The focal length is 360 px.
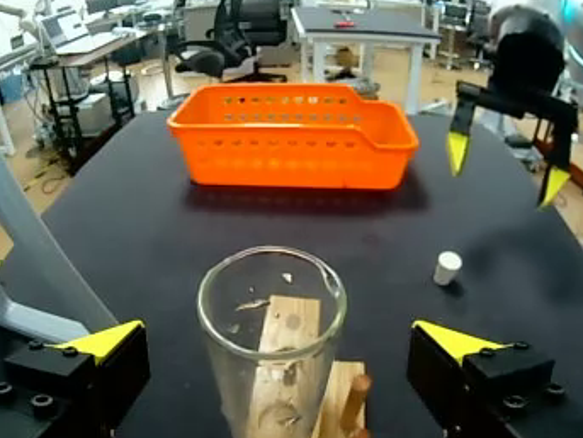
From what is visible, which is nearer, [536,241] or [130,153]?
[536,241]

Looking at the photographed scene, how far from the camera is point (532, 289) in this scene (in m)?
0.303

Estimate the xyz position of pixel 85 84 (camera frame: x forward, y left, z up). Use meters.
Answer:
(2.411, 1.650, 1.069)

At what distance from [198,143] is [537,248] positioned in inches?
16.46

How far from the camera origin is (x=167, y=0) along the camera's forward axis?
14.450ft

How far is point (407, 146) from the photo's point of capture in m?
0.388

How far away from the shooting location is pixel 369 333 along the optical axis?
0.917 feet

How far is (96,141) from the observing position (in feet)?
7.036

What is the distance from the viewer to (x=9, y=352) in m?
0.238

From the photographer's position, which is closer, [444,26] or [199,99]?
[199,99]

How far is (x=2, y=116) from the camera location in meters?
2.099

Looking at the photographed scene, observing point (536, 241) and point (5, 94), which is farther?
point (5, 94)

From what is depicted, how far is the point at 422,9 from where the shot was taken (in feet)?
13.379

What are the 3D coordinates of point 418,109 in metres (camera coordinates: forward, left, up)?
(2.337, -0.900, 0.755)

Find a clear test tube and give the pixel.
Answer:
[271, 365]

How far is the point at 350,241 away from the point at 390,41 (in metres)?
1.479

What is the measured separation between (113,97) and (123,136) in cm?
208.3

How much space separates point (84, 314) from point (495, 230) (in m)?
0.419
